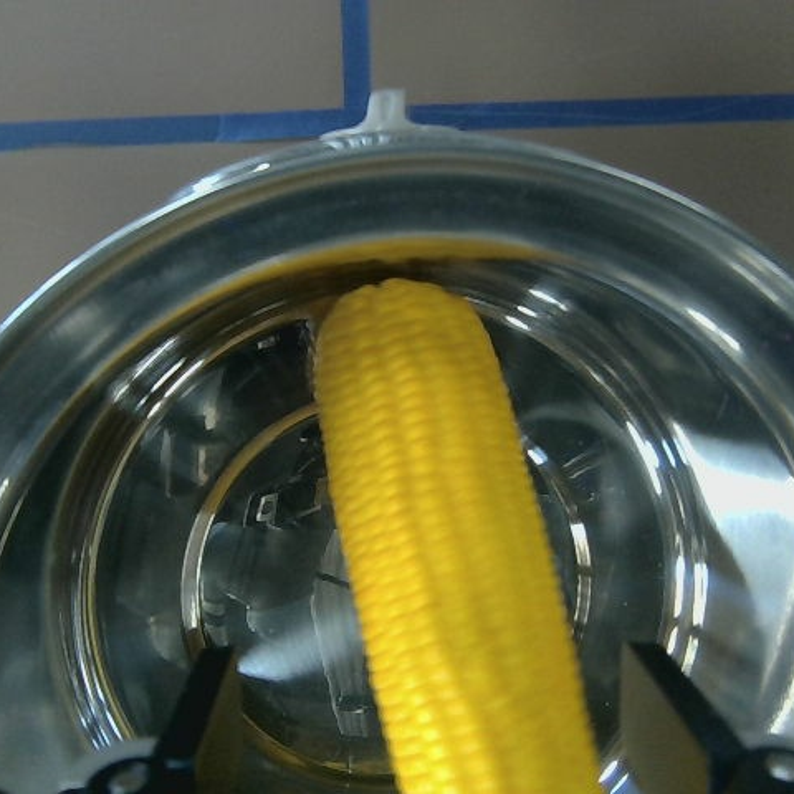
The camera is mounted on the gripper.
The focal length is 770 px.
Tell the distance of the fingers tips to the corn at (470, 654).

2.3 cm.

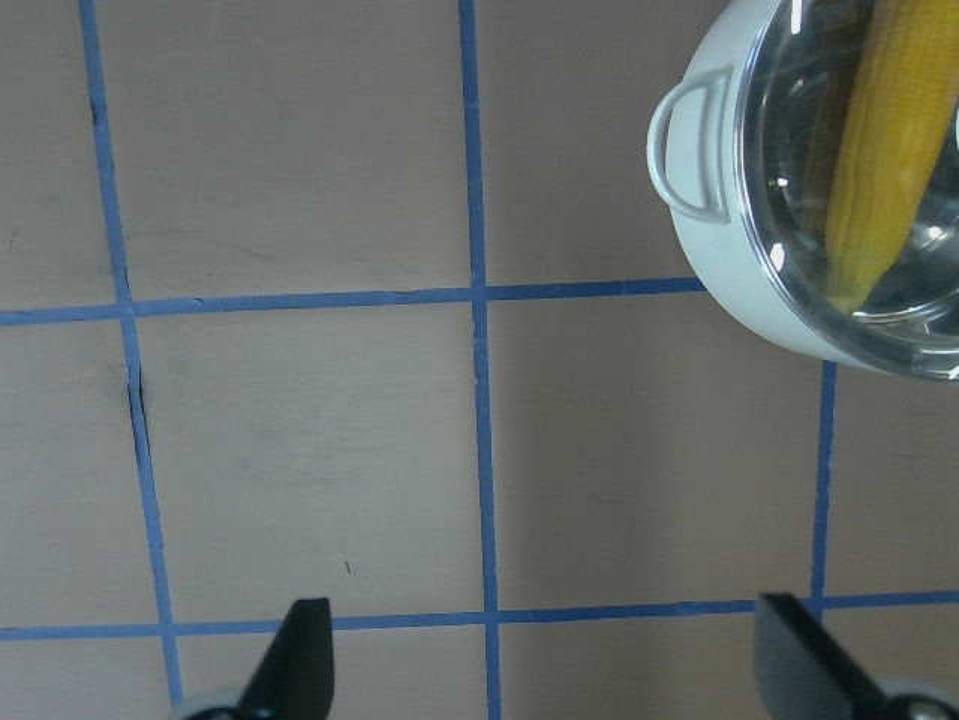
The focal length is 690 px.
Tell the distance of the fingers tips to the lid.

34.4 cm.

